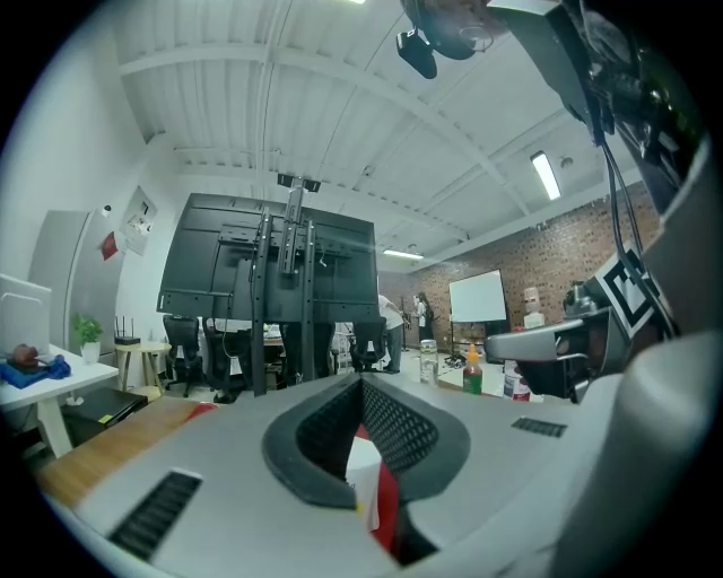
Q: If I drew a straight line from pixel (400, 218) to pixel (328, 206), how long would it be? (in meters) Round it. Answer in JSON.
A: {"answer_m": 1.5}
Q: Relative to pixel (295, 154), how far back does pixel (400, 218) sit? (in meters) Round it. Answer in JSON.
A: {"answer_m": 1.6}
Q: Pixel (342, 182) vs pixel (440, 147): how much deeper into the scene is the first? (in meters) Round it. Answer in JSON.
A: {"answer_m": 0.7}
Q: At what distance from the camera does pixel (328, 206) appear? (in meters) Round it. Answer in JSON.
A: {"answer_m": 2.9}
